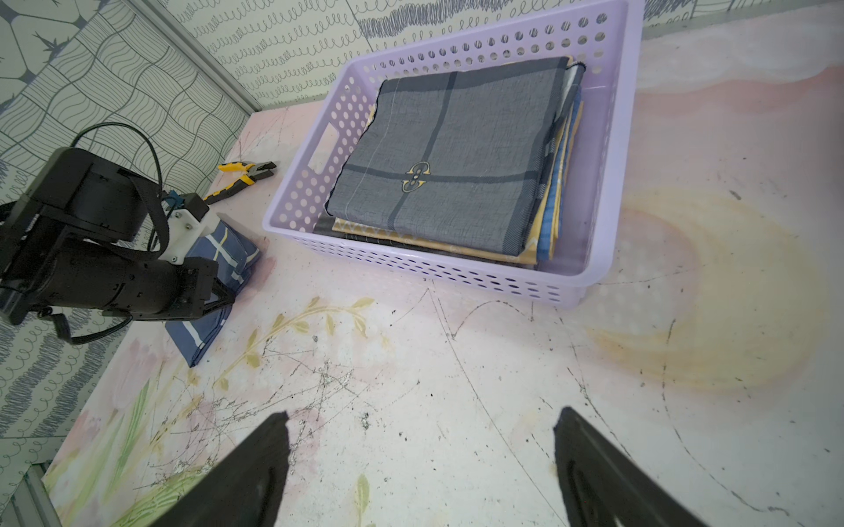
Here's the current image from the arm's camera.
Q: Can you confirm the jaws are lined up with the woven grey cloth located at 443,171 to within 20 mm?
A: no
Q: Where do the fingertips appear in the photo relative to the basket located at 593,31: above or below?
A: The fingertips appear below the basket located at 593,31 in the photo.
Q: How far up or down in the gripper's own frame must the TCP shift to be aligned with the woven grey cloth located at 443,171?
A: The up/down offset of the woven grey cloth located at 443,171 from the tool axis, in the gripper's frame, is 29 mm up.
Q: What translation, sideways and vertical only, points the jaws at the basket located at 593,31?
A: I'd say 164 mm to the right and 143 mm up.
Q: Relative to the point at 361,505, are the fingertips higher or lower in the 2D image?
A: The fingertips are higher in the 2D image.
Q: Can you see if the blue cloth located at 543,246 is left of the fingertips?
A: no
